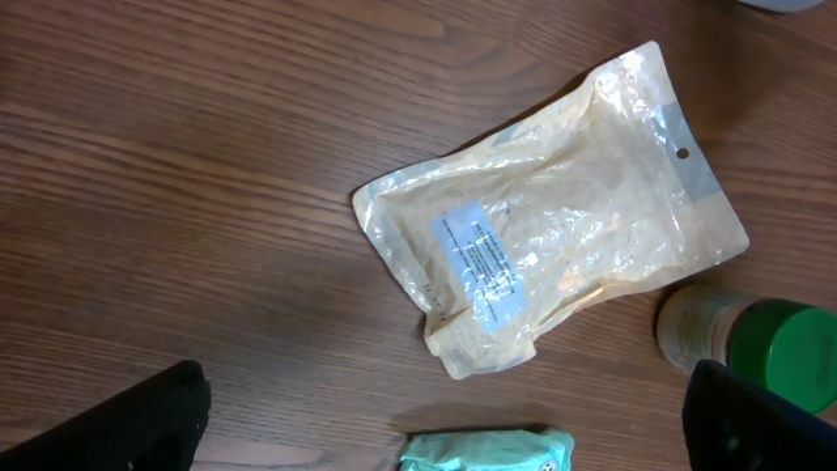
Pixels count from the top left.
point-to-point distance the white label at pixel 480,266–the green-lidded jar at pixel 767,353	17.2cm
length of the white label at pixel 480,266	7.5cm
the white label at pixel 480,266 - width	3.2cm
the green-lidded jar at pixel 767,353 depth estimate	24.3cm
